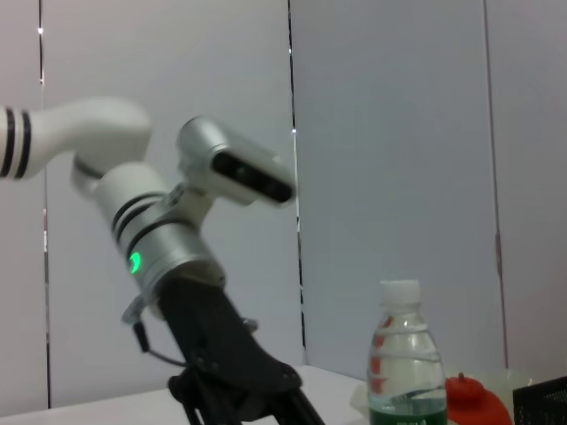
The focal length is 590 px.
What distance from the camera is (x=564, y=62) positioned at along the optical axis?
2.044 ft

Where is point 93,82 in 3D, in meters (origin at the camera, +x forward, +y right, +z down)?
(0.888, -0.283, -0.193)

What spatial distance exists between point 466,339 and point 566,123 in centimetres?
28.2

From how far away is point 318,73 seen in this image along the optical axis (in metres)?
0.985

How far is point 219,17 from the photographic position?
0.989 metres

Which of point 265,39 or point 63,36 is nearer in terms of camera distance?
point 63,36

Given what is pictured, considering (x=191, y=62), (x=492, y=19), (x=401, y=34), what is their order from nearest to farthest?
(x=492, y=19) < (x=401, y=34) < (x=191, y=62)

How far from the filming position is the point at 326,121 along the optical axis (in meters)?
0.969

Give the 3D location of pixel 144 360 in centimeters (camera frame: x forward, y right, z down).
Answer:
(90.9, -21.0, 22.5)

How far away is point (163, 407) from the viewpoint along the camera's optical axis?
79.4cm

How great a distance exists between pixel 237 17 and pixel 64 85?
312mm

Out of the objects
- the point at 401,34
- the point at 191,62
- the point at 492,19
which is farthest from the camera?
the point at 191,62

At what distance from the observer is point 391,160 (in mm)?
843

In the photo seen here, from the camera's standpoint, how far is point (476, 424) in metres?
0.554

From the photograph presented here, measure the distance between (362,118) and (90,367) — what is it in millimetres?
543

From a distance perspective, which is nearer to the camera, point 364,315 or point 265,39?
point 364,315

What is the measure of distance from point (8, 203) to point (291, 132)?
0.468 m

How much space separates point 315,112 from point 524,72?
393 millimetres

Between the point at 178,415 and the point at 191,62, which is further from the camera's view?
the point at 191,62

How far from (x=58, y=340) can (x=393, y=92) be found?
0.591 metres

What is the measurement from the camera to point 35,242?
844 mm

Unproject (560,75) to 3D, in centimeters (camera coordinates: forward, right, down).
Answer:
(62.6, 28.8, -14.3)

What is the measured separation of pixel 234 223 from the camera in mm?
985
